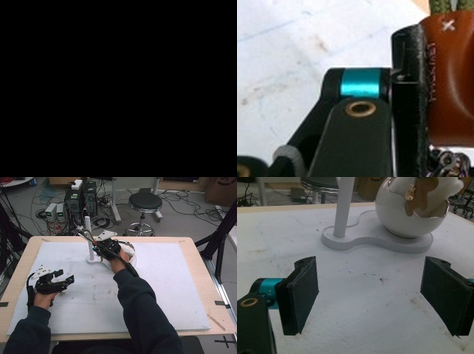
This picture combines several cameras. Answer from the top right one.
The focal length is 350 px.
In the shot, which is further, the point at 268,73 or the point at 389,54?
the point at 389,54

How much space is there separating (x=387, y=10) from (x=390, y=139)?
33.3 centimetres

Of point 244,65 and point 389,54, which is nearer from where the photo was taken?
point 244,65

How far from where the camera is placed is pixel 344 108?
7.6 cm

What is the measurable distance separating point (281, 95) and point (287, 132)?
0.114 ft

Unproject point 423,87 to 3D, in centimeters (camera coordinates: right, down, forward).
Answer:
(1.8, 0.0, 9.0)

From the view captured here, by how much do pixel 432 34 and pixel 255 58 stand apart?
0.237 metres

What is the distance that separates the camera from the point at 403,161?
0.306 feet

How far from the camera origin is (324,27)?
0.353 metres

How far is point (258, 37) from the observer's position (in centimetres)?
33.4

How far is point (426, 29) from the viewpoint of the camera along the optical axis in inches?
4.29

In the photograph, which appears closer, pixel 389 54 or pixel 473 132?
pixel 473 132

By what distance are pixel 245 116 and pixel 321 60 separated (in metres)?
0.081

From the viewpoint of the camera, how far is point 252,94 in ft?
0.971

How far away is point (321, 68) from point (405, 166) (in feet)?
0.769

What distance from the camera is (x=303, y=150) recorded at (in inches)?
3.04

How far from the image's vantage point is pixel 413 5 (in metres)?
0.396

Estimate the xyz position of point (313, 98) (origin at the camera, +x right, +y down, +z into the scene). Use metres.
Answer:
(-0.032, 0.008, 0.299)

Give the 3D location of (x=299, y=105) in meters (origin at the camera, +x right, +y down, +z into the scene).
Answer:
(-0.043, 0.013, 0.293)

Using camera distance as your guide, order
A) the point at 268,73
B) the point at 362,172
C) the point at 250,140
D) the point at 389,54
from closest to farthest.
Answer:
the point at 362,172 → the point at 250,140 → the point at 268,73 → the point at 389,54

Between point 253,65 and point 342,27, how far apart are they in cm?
9.2

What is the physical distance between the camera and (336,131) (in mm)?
69

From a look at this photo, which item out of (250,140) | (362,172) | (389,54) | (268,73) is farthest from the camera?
(389,54)
